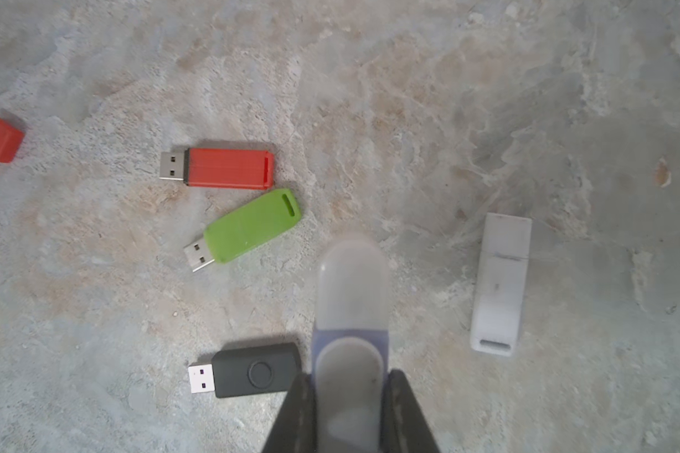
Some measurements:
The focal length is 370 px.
In image coordinates where y increases downward, which object has the bigger y value: the bare plug at (253, 372) or the green uncapped stick at (251, 226)?

the bare plug

With scissors working up from the picture's bottom, which of the white capped USB stick at (501, 284) or the bare plug at (253, 372) do they reach first?

the bare plug

Sideways bump of the red uncapped stick at (228, 168) with the gripper: leading edge is left or right, camera view?

left

Suppose the white capped USB stick at (501, 284) gets packed so it sits right over the bare plug at (253, 372). In the photo, does the white capped USB stick at (501, 284) move right or left?

left

Which side of the image centre is crowded by the red uncapped stick at (228, 168), right or left?

left

To give the bare plug at (253, 372) more sideways clearance from the white capped USB stick at (501, 284), which way should the bare plug at (253, 372) be slid in the image, right or left?

left

